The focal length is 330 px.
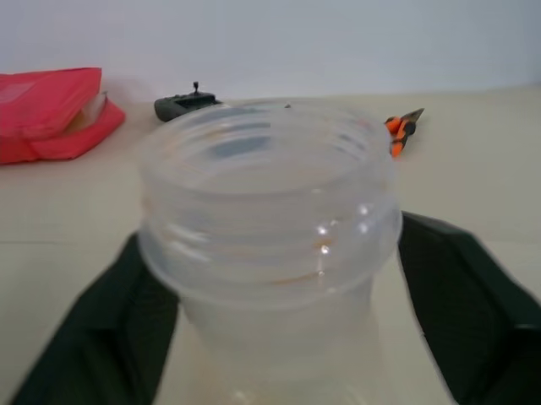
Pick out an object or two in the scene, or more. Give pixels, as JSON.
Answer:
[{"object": "clear jar", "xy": [269, 245]}]

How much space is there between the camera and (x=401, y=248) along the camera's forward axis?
0.090m

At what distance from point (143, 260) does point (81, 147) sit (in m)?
0.498

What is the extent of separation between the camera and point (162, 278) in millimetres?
73

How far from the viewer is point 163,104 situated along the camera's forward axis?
1.966 ft

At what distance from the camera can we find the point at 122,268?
0.067 m

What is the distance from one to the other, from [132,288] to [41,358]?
0.057ft

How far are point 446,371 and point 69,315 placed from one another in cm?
7.7

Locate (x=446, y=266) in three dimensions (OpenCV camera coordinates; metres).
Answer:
(0.039, 0.014, 0.071)

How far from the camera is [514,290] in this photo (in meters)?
0.061

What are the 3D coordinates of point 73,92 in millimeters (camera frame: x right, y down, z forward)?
(-299, -169, 523)

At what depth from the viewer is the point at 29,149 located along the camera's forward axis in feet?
1.559

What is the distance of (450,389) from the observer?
7.1 centimetres

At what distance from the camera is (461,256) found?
0.224ft

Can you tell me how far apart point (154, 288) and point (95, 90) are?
0.569 metres
